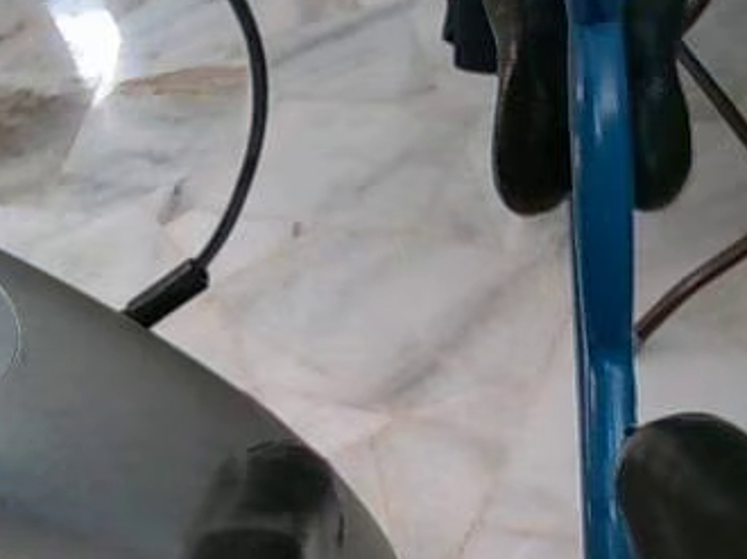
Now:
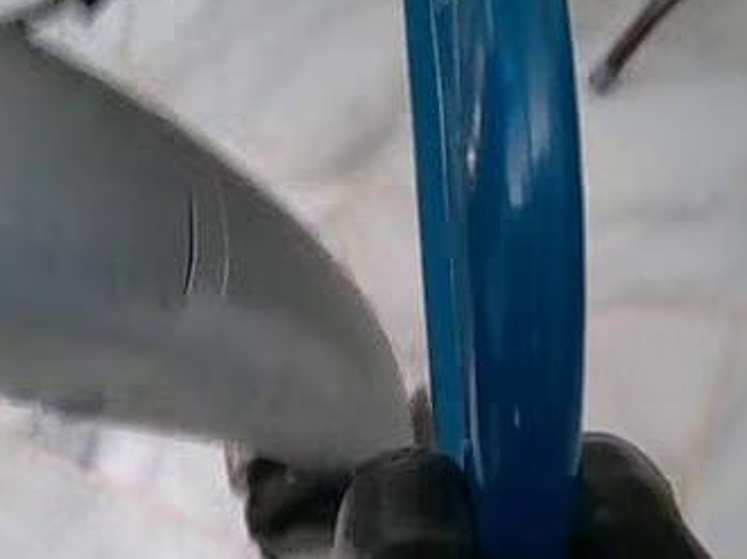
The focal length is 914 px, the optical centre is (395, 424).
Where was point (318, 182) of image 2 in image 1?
[362, 408]
